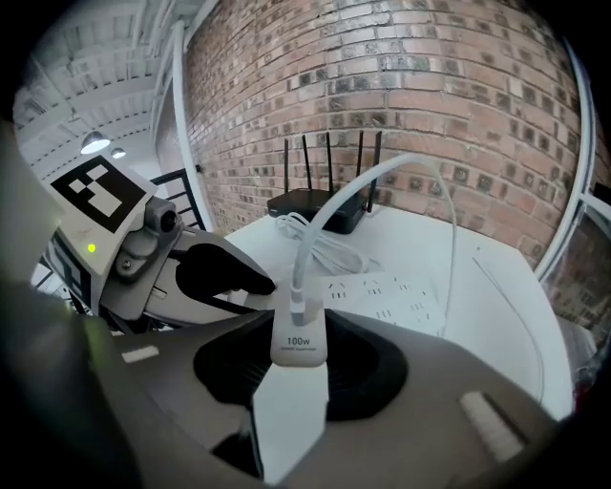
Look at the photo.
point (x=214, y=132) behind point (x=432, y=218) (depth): 422 millimeters
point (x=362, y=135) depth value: 323 millimeters
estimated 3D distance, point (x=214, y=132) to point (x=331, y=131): 911 millimeters
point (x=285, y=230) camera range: 290 millimeters
